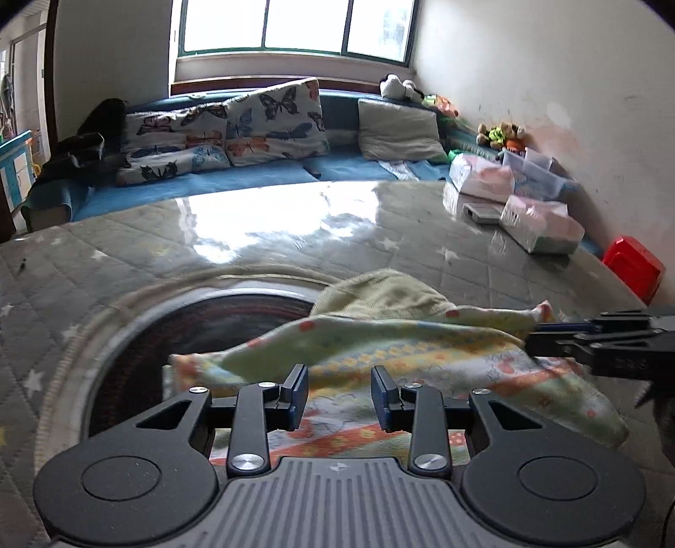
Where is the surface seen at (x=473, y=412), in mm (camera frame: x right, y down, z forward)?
(41, 36, 86)

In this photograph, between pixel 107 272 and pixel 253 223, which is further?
pixel 253 223

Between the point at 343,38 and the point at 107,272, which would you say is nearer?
the point at 107,272

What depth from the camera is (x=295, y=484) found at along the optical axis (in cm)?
5.1

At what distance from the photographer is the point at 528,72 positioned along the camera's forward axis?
4.476 ft

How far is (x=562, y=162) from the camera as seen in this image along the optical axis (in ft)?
4.601

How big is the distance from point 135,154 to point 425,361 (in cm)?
170.5

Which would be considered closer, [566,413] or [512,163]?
[566,413]

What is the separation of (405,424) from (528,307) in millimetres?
270

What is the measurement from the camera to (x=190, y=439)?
6.6 centimetres

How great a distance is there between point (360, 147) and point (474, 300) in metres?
1.778

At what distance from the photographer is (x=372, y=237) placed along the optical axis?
35.9cm

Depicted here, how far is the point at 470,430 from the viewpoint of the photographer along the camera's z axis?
0.089 m

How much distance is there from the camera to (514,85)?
151.1 cm

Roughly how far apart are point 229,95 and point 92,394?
71.30 inches

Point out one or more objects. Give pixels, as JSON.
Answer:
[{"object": "red box", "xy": [633, 265]}]

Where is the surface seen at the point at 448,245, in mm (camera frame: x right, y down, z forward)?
(134, -64, 370)

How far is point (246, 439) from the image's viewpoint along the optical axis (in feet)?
0.229
